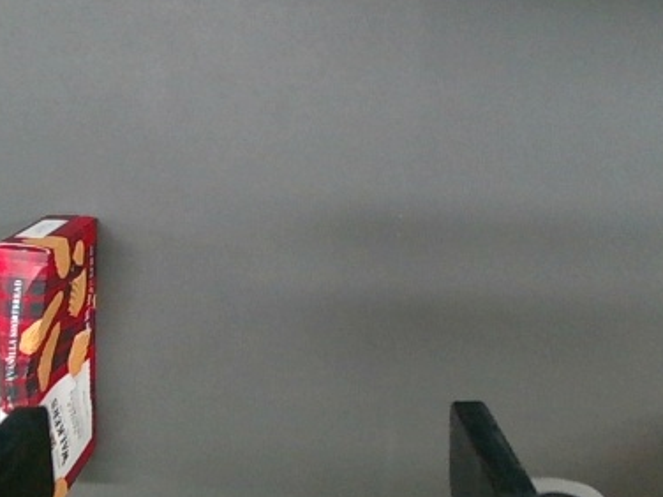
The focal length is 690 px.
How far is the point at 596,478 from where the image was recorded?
24.49 inches

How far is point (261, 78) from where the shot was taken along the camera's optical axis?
0.51m

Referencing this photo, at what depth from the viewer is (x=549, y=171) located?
539 millimetres

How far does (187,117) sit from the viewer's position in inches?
20.12

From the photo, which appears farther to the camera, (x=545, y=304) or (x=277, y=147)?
(x=545, y=304)

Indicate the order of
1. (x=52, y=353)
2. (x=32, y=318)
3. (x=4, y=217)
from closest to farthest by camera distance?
(x=32, y=318)
(x=52, y=353)
(x=4, y=217)

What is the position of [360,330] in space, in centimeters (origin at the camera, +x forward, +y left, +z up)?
(55.8, -2.3, -6.5)

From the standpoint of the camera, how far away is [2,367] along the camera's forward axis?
1.520 ft

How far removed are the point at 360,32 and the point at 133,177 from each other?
20.6 centimetres

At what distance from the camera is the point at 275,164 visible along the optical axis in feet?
1.72

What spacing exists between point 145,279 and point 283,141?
15.4cm

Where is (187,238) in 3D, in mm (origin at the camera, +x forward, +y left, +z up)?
(532, 113, 8)

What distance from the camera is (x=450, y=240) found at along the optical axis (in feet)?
1.79

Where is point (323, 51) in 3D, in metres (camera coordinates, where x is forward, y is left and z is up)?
(0.507, 0.006, 0.149)

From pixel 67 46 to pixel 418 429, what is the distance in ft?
1.35

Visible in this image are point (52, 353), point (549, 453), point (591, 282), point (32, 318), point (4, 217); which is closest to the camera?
point (32, 318)

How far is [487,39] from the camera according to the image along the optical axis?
1.682 ft

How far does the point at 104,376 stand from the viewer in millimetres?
555

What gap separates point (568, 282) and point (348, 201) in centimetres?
19.0

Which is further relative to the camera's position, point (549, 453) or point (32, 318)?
point (549, 453)

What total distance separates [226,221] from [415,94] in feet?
0.57

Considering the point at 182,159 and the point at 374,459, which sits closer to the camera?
the point at 182,159

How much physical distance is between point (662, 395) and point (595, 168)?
0.20m
